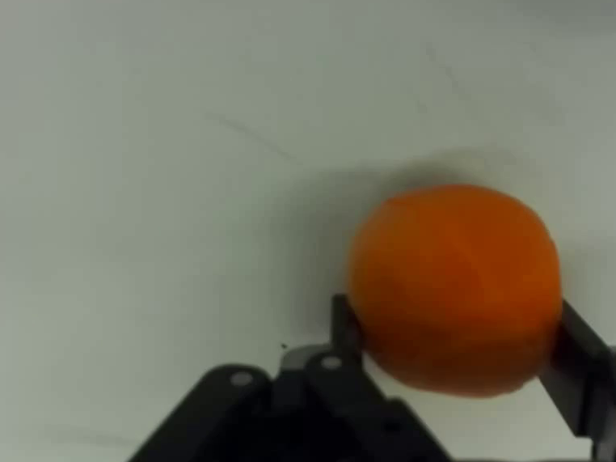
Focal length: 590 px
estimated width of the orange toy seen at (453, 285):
5.3 cm.
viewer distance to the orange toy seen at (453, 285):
14.1 cm.
